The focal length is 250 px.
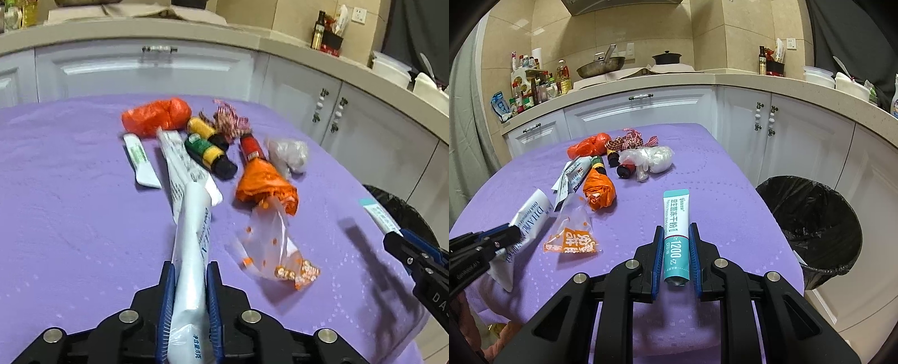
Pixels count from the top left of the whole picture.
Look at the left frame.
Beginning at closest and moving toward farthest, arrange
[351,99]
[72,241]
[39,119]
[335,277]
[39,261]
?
[39,261], [72,241], [335,277], [39,119], [351,99]

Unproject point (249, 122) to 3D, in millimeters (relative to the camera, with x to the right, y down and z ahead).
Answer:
(45, -104, 425)

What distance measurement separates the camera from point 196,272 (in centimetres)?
10.7

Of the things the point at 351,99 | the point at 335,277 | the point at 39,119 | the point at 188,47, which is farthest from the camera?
the point at 188,47

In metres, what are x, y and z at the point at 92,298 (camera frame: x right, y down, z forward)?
(-0.080, 0.071, 0.124)

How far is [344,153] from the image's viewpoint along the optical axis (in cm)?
72.3

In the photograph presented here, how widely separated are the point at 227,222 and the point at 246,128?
20.8 centimetres

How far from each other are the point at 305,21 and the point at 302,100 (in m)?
0.58

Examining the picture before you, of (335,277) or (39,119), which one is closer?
(335,277)

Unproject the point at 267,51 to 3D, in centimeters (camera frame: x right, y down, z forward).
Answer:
(18.1, -51.0, 86.6)

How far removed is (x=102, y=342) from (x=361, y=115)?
0.78m

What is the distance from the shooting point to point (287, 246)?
16.0 centimetres

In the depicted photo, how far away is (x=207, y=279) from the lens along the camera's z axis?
10.5 centimetres

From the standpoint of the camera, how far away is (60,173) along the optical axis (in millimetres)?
216

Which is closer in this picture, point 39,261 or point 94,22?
point 39,261

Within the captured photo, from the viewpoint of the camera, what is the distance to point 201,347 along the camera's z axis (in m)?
0.08

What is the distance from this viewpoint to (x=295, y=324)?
141 millimetres

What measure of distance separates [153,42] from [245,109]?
45.2 cm

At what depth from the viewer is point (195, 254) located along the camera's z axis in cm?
11.6

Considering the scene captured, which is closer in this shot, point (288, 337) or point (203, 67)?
point (288, 337)

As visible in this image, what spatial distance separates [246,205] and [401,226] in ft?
1.68

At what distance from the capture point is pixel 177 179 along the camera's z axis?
0.21m

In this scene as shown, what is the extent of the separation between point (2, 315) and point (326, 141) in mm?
858
